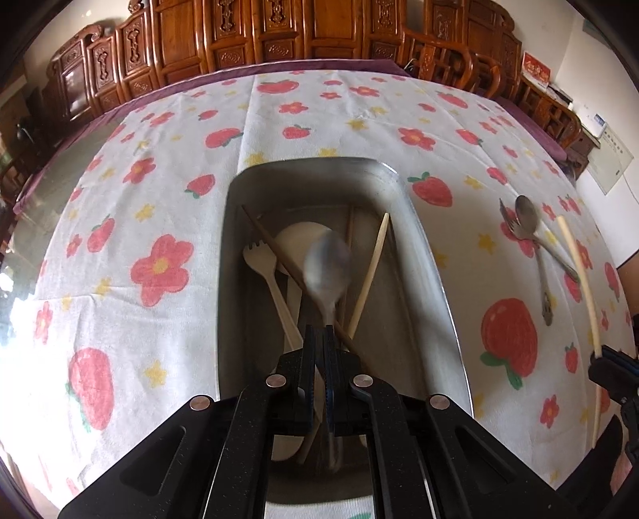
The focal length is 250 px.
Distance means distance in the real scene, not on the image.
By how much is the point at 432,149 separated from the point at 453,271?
0.187 metres

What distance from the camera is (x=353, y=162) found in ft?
0.561

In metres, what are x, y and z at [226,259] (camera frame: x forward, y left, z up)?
(0.134, 0.053, 0.007)

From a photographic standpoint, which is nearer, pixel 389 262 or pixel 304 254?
pixel 304 254

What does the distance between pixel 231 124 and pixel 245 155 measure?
3.72 inches

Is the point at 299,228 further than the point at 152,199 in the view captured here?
No

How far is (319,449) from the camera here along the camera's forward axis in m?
0.126

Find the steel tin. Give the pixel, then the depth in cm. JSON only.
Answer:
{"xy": [431, 280], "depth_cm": 13.2}

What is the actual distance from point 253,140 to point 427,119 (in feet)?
0.915

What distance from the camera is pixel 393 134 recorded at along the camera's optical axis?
282 mm

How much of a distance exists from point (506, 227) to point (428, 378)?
201mm

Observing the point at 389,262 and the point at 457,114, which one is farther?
the point at 457,114

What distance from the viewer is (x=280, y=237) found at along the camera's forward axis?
0.173 meters

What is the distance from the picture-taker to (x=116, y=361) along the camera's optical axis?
143mm

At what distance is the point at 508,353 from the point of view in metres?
0.156

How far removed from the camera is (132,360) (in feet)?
0.480

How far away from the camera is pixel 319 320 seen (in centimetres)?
16.5

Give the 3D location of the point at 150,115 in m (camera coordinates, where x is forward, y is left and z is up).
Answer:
(0.340, 0.348, 0.321)
